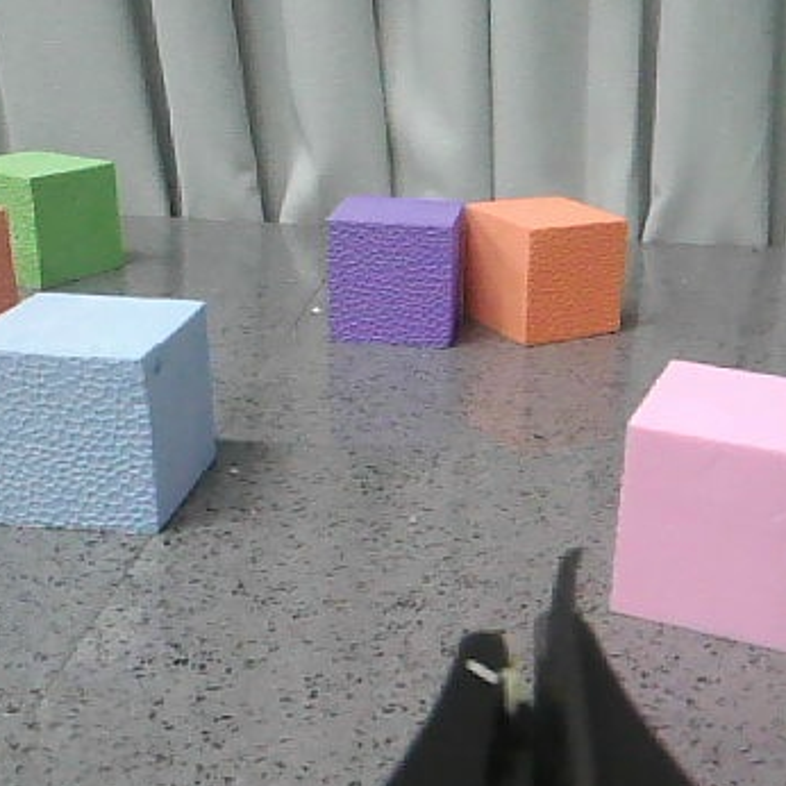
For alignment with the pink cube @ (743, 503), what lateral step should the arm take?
right: 5.8 cm
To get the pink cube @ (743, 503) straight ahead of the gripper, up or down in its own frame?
down
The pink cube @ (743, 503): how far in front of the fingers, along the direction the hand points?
17.3 cm
